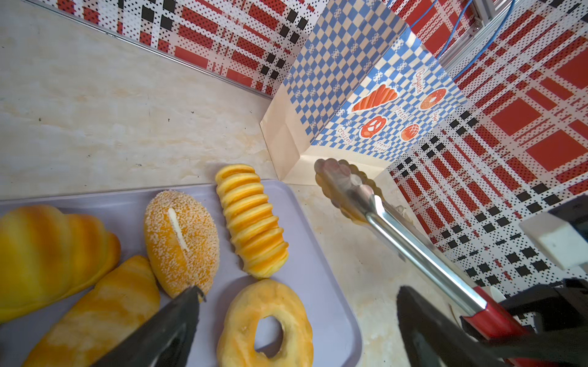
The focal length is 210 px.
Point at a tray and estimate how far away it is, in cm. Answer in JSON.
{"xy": [119, 208], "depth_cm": 21.9}
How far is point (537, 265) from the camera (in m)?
0.495
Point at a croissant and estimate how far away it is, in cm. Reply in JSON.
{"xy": [60, 251], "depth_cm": 14.0}
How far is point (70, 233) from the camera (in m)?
0.149
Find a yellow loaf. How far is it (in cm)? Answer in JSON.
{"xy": [254, 228], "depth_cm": 25.3}
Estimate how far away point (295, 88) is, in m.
0.357
